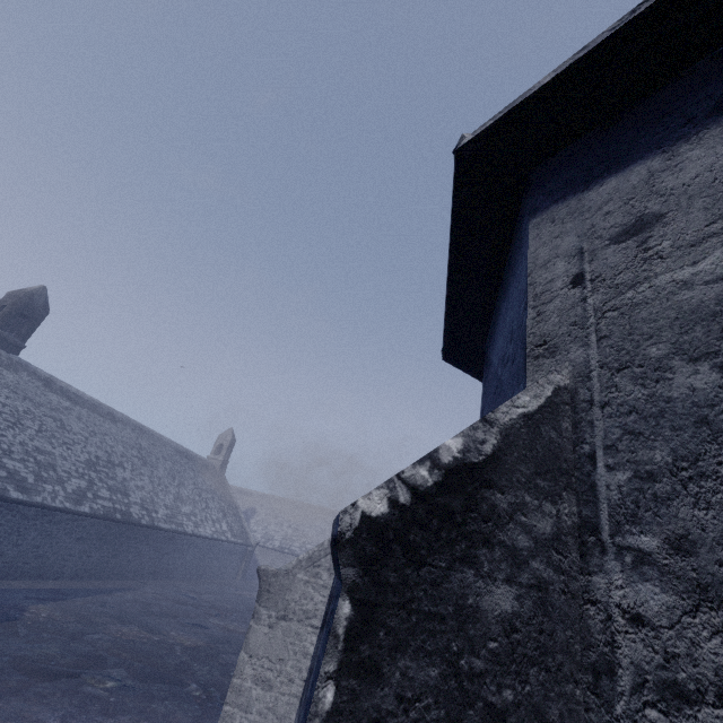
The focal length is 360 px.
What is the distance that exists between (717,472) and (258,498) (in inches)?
2169

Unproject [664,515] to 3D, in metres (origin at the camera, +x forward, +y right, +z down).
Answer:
(1.51, 1.27, 0.64)

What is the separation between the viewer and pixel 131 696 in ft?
27.7

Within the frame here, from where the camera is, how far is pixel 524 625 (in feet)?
4.97

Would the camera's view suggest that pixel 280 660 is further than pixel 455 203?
Yes

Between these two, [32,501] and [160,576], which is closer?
[32,501]

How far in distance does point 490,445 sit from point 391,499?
1.95ft

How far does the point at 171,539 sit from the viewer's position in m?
23.5

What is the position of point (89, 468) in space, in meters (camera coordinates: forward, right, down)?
(19.56, -14.70, 5.78)

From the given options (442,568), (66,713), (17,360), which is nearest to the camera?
(442,568)

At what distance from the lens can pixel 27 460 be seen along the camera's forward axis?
16078 millimetres

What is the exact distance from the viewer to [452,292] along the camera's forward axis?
4.77m

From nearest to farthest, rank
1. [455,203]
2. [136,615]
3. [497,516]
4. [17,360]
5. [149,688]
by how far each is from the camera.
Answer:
[497,516], [455,203], [149,688], [136,615], [17,360]

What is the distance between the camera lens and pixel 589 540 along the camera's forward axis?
167 cm

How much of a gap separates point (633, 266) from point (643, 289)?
20 centimetres

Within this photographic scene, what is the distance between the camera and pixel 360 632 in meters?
1.40

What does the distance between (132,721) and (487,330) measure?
10.6 meters

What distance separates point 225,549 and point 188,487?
6.19 m

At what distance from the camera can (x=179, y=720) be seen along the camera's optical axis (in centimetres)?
800

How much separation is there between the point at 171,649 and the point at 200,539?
15.9 meters

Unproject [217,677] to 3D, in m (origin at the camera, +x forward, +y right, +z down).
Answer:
(10.77, -4.29, 9.40)

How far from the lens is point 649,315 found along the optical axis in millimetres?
1939

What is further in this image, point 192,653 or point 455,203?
point 192,653
